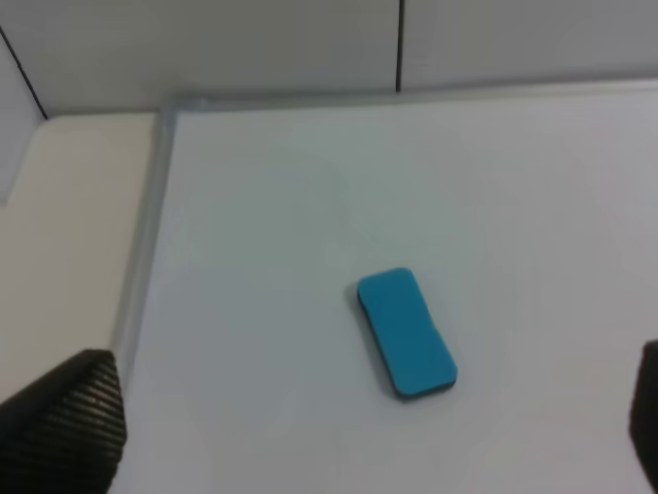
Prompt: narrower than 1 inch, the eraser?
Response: no

